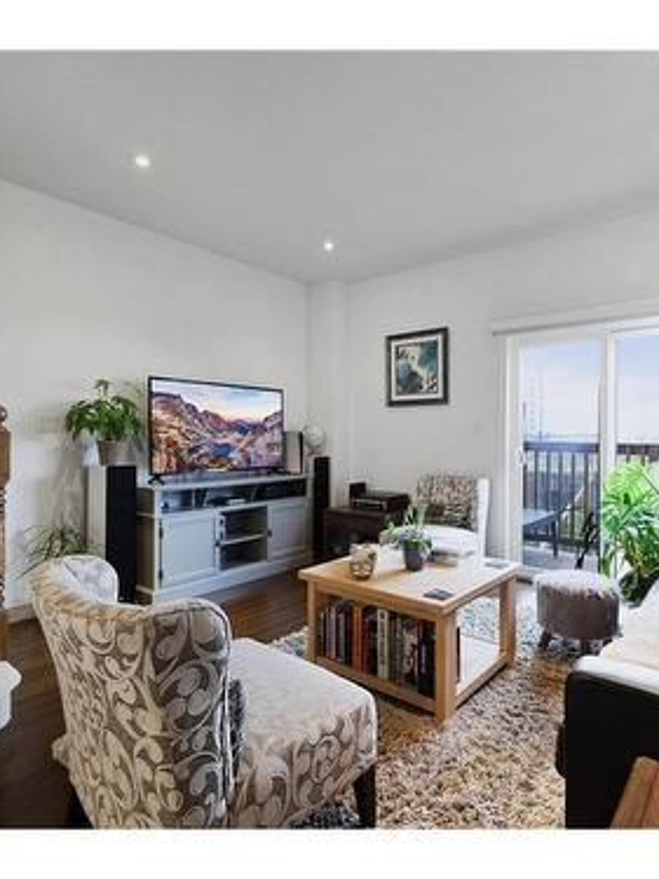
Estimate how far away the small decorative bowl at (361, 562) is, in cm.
223.6
